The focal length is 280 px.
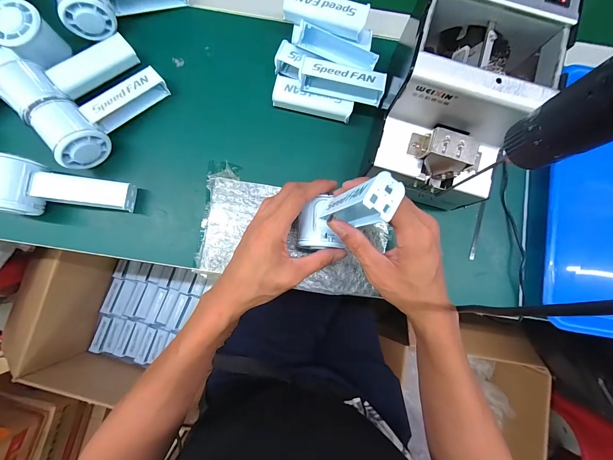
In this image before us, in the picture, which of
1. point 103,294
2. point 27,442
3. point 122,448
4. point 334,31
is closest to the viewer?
point 122,448

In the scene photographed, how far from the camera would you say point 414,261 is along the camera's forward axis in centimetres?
24.0

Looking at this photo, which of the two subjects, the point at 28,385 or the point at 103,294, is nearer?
the point at 28,385

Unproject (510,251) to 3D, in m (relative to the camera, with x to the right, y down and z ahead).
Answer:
(0.261, 0.027, 0.362)

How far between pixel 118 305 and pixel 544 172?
103.7 cm

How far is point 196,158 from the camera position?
0.366 m

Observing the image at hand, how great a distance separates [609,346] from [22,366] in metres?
1.182

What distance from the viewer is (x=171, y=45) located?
38.1cm

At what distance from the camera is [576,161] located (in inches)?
21.89

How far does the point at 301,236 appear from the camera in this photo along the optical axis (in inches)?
12.38

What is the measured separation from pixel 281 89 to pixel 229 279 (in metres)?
0.238

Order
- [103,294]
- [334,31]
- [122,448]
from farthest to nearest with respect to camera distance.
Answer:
[103,294], [334,31], [122,448]

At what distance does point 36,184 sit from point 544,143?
0.466 meters

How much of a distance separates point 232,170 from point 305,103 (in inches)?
4.89

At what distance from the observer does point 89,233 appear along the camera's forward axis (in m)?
0.375

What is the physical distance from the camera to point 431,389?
0.302m

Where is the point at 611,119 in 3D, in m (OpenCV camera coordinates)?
(0.138, -0.050, 0.128)

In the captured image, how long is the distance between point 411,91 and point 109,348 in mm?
1001

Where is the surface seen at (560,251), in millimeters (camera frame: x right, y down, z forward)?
(525, 45, 586)

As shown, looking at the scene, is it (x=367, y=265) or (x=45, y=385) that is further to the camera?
(x=45, y=385)

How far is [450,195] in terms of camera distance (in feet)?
1.062

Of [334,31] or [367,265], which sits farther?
[334,31]

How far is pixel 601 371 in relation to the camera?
50.4 centimetres
